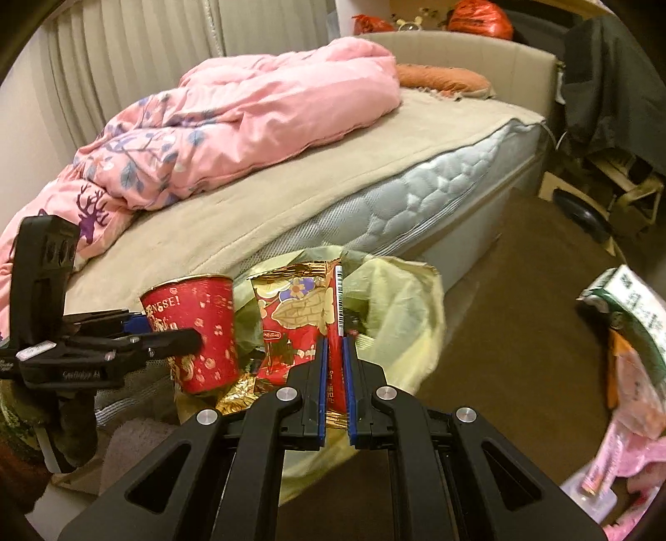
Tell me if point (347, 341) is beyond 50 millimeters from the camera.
yep
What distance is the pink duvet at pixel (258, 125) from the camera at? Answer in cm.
33.3 centimeters
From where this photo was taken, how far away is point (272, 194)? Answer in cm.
30.9 centimeters
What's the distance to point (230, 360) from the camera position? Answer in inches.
6.9 inches
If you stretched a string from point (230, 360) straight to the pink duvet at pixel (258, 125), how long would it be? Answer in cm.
33.9 centimeters
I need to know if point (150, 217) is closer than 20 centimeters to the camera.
nope
